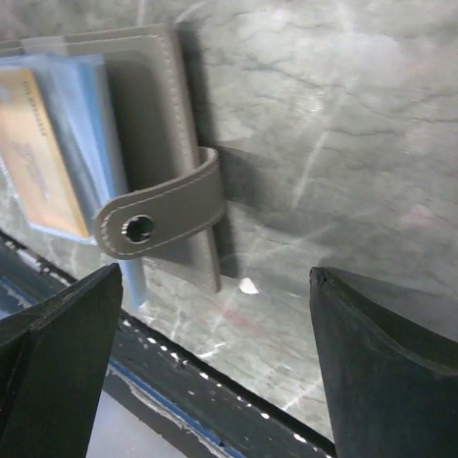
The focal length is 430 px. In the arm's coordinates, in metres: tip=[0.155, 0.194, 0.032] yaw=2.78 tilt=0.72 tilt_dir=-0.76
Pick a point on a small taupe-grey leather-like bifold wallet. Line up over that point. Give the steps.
Small taupe-grey leather-like bifold wallet: pixel (156, 222)
Spot straight below the gripper: (252, 242)
Error right in the picture ≈ -0.011 m
Error up in the picture ≈ 0.026 m
Picture right, in the arm's axes = (cos(yaw), sin(yaw)) = (cos(2.78), sin(2.78)) = (-0.935, 0.354)
Picture up, in the arm's axes = (-sin(yaw), cos(yaw)) = (-0.354, -0.935)
Move = error right × picture right + error up × picture up = -0.011 × (-0.935, 0.354) + 0.026 × (-0.354, -0.935) = (0.001, -0.028) m
New position = tip + move = (0.155, 0.194) + (0.001, -0.028) = (0.156, 0.166) m
Distance to move = √(0.001² + (-0.028)²) = 0.028 m
Lined up before the move (within 0.02 m)? 0.028 ≥ 0.02, so no
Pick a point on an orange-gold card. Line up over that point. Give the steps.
Orange-gold card: pixel (6, 90)
Spot straight below the gripper: (252, 242)
Error right in the picture ≈ -0.126 m
Error up in the picture ≈ 0.039 m
Picture right, in the arm's axes = (cos(yaw), sin(yaw)) = (cos(2.78), sin(2.78)) = (-0.935, 0.354)
Picture up, in the arm's axes = (-sin(yaw), cos(yaw)) = (-0.354, -0.935)
Move = error right × picture right + error up × picture up = -0.126 × (-0.935, 0.354) + 0.039 × (-0.354, -0.935) = (0.104, -0.081) m
New position = tip + move = (0.155, 0.194) + (0.104, -0.081) = (0.259, 0.113) m
Distance to move = √(0.104² + (-0.081)²) = 0.132 m
Lined up before the move (within 0.02 m)? 0.132 ≥ 0.02, so no
